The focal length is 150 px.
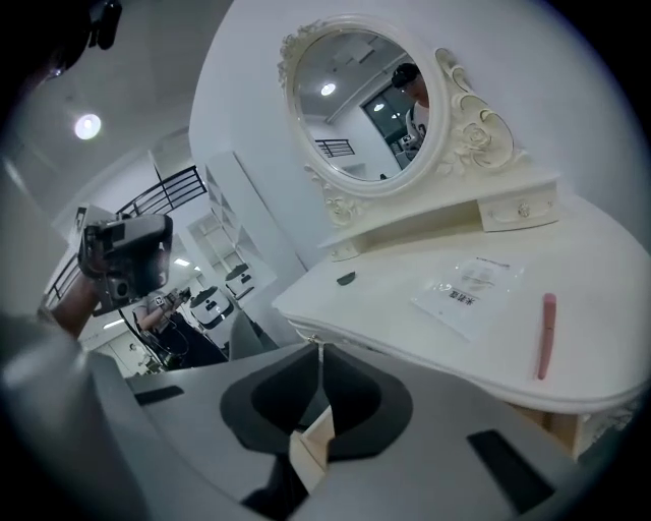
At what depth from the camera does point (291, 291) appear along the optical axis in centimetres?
63.4

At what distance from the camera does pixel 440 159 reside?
284 millimetres

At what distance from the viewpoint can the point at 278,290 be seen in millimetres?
1180

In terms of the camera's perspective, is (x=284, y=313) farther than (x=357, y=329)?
Yes

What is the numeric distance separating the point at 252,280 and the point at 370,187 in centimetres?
222.4

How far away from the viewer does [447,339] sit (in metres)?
0.136

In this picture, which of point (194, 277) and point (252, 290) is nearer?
point (252, 290)

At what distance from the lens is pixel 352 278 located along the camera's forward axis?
40.8 cm

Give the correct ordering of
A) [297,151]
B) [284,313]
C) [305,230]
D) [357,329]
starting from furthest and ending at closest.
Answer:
1. [305,230]
2. [297,151]
3. [284,313]
4. [357,329]

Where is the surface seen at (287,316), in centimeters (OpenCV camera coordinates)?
(-10.8, 15.1, 45.7)

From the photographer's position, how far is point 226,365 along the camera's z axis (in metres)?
0.064

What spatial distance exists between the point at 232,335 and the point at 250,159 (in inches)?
45.58

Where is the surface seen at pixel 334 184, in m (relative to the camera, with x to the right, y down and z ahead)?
(0.045, -0.322, 0.551)

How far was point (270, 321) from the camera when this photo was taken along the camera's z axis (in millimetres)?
1124

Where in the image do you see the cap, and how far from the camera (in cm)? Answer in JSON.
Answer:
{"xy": [346, 277], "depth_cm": 41.8}

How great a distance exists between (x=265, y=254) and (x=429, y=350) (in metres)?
1.167

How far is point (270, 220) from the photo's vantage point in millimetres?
1179

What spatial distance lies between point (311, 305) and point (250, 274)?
7.011 feet
